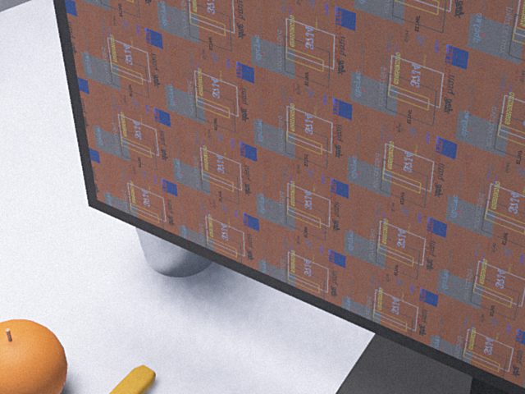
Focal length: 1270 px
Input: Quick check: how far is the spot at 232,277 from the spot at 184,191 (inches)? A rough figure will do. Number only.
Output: 6
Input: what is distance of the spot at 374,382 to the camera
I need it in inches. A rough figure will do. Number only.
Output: 31
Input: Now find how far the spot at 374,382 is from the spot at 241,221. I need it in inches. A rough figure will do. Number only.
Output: 6
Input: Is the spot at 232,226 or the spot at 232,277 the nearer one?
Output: spot at 232,226
